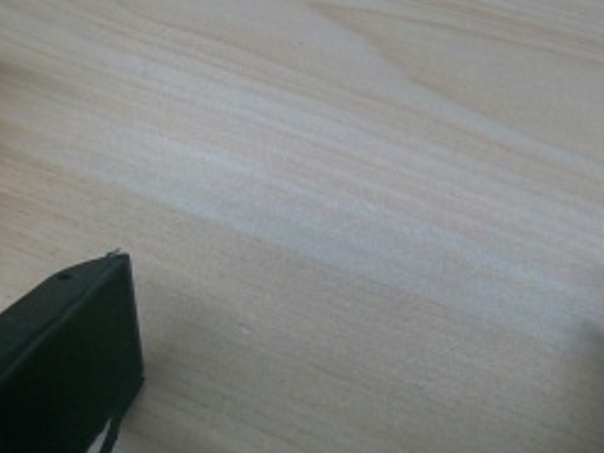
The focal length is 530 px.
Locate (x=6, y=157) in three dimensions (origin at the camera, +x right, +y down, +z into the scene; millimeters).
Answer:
(-67, -16, 126)

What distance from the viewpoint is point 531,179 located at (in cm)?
11.4

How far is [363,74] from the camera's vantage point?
132 mm

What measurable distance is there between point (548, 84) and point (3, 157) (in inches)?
5.11

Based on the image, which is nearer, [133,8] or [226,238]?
[226,238]

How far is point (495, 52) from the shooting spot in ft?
0.436

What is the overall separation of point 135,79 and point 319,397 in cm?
9.0

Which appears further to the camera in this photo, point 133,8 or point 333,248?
point 133,8

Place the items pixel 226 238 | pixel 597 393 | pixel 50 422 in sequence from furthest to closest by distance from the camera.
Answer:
pixel 226 238 → pixel 597 393 → pixel 50 422

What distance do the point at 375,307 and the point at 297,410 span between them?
0.024 m

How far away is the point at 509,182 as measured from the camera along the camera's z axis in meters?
0.114

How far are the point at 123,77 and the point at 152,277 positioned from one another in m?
0.057

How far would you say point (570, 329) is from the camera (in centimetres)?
9.7

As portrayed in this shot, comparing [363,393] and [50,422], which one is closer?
[50,422]

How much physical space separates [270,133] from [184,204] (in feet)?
0.085

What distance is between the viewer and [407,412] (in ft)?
0.303

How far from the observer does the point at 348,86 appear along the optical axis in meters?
0.130

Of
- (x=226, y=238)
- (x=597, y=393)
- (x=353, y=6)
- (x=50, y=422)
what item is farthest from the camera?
(x=353, y=6)

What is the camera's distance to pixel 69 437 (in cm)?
6.9

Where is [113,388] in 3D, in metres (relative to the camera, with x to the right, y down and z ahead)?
(-0.027, 0.023, 0.078)

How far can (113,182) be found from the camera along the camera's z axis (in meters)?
0.121

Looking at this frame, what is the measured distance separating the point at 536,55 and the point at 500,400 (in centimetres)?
8.8

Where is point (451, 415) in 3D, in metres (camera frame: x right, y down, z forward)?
(0.026, 0.033, 0.091)
